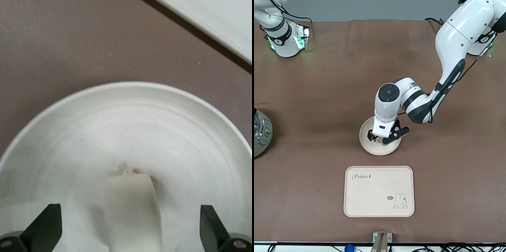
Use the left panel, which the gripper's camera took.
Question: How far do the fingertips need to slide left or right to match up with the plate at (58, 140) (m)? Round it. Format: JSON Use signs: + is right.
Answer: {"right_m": -0.05}

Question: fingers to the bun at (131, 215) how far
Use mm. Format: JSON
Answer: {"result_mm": 10}

